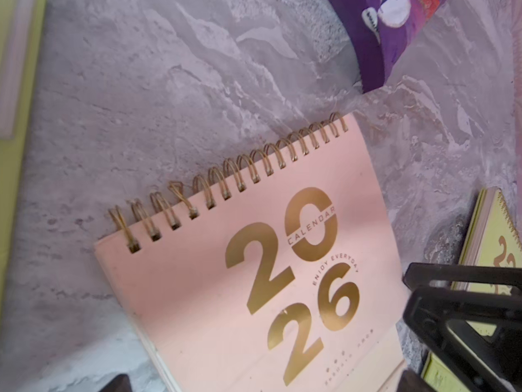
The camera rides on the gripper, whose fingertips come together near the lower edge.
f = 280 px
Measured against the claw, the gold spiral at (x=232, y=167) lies left.
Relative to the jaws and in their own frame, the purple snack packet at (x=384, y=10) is 2.7 inches to the right, 4.7 inches up and 5.3 inches forward.
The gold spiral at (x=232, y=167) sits 5.2 inches from the camera.
